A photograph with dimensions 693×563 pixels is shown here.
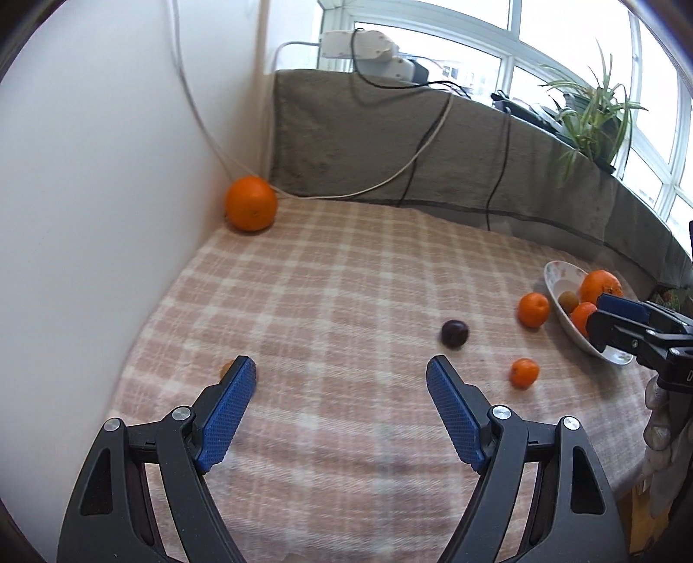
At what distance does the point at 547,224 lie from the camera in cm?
37.8

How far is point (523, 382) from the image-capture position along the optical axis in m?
0.169

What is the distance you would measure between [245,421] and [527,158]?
1.599 feet

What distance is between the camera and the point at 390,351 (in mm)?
198

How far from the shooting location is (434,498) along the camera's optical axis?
4.57 inches

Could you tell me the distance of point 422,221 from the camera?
0.359 m

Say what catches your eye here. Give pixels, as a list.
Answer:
- brown fruit (225, 370)
- white wall (108, 195)

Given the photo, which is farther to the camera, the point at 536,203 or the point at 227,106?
the point at 536,203

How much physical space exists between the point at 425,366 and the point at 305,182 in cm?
32.9

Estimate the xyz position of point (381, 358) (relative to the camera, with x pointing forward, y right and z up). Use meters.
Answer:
(0.192, 0.030, -0.052)

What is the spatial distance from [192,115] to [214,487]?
1.008ft

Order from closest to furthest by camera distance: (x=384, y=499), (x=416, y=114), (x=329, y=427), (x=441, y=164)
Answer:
(x=384, y=499) < (x=329, y=427) < (x=416, y=114) < (x=441, y=164)

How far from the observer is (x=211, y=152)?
249 mm

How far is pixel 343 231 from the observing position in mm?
321

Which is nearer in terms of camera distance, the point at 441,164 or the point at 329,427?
the point at 329,427

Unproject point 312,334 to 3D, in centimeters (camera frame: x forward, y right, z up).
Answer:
(20.3, -2.2, -3.6)

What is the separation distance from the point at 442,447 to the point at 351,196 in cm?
36.6

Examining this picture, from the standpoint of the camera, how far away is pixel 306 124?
0.332m
